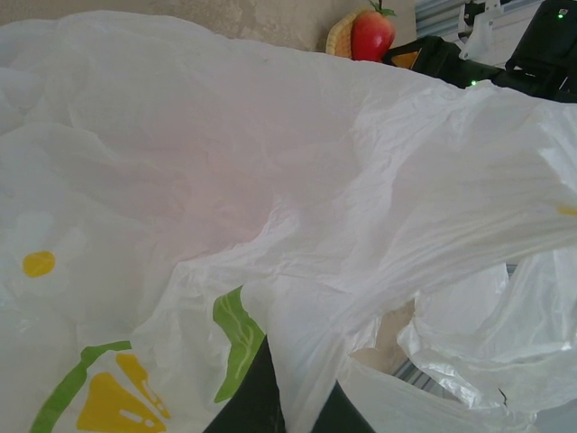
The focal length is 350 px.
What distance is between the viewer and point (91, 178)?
0.197m

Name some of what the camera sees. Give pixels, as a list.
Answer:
- bag film (297, 225)

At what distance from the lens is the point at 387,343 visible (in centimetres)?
56.7

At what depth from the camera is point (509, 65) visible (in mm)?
395

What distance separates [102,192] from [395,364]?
0.556m

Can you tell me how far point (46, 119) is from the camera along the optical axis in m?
0.189

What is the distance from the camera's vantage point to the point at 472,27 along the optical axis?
1.417 ft

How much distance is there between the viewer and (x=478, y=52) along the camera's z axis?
1.431 ft

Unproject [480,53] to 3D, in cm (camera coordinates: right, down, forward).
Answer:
(24.7, -20.2, 43.9)

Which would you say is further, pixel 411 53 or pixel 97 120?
pixel 411 53

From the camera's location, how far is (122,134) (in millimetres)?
203

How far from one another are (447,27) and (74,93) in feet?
2.608

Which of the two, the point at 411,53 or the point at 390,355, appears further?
the point at 390,355

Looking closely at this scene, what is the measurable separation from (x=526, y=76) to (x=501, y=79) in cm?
2.5

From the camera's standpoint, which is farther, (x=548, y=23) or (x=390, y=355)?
(x=390, y=355)

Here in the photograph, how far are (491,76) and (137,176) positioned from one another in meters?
0.409

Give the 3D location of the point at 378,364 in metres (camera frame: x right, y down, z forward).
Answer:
(0.145, 0.234, 0.543)

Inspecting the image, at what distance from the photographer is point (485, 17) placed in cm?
42.3
